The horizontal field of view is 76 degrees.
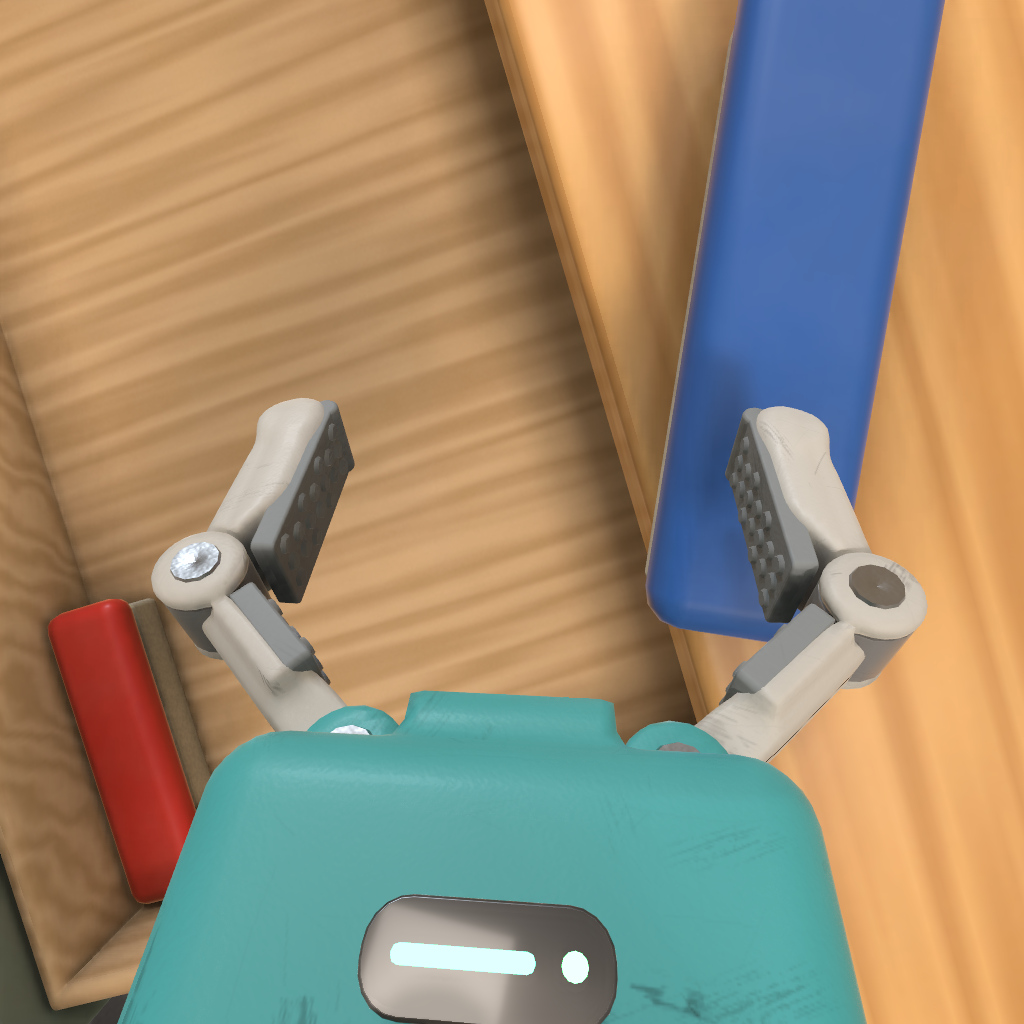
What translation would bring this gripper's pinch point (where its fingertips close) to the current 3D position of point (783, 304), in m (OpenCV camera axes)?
(0.050, -0.027, 0.011)

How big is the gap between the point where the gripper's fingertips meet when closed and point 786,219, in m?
0.07

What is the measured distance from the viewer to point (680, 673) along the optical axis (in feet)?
1.07

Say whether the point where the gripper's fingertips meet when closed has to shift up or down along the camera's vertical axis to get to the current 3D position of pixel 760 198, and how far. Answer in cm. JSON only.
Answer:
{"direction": "up", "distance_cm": 4.8}

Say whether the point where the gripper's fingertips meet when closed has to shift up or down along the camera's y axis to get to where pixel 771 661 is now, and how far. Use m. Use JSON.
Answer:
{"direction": "down", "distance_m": 0.033}

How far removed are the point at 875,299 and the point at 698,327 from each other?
0.03 metres

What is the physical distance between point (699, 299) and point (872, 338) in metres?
0.04

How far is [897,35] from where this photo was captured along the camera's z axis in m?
0.13

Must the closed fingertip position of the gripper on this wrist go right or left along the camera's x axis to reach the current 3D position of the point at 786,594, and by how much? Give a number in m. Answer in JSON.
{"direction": "right", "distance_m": 0.035}

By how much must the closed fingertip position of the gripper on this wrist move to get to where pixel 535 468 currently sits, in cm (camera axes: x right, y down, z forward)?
(0.7, -0.7, 20.8)

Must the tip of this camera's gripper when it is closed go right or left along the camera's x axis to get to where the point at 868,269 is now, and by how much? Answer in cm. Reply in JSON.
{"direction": "right", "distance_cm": 6.6}

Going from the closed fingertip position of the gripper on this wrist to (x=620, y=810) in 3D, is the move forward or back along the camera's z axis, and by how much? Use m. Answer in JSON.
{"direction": "back", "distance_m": 0.064}

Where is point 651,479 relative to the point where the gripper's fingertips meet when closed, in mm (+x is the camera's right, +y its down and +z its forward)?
(32, 6, 53)

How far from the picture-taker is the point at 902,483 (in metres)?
0.17

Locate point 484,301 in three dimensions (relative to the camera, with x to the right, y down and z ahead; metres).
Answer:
(-0.014, -0.105, 0.325)

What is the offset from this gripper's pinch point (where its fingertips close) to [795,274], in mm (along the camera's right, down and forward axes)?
(52, -33, 11)

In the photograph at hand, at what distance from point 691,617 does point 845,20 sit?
12.1cm

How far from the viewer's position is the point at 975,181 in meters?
0.16

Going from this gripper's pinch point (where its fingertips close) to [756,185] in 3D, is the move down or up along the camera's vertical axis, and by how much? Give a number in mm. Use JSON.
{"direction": "up", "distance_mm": 51}

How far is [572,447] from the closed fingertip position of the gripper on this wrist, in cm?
20.9
